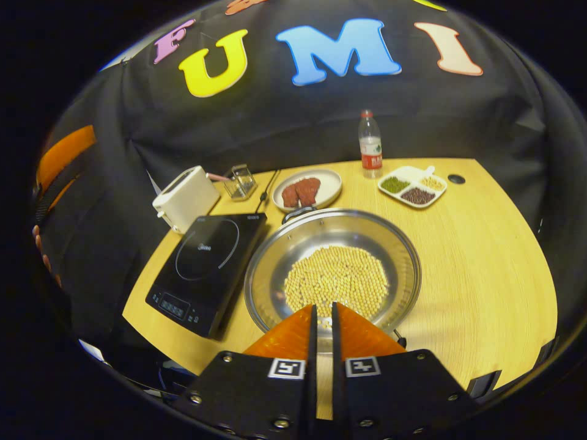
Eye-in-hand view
Report the depth difference of the spot at pixel x=175, y=162 with respect to the black induction cooktop at x=206, y=263. Give it in inches. Return JSON.
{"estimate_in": 13.6}
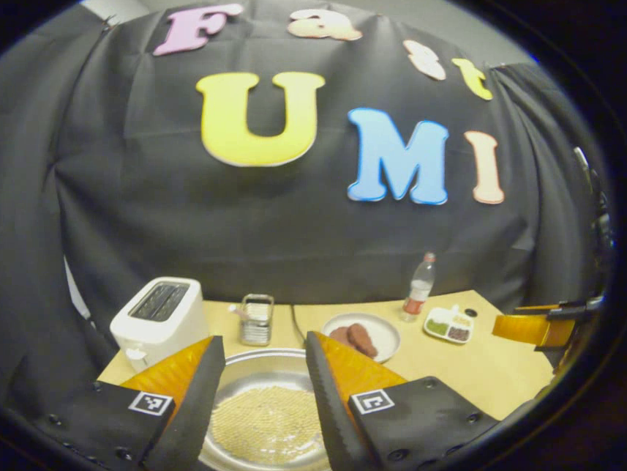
Report the depth difference of the spot at pixel x=269, y=172 with respect to the steel pot at x=268, y=408. Give it in inches. Return JSON.
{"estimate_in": 11.3}
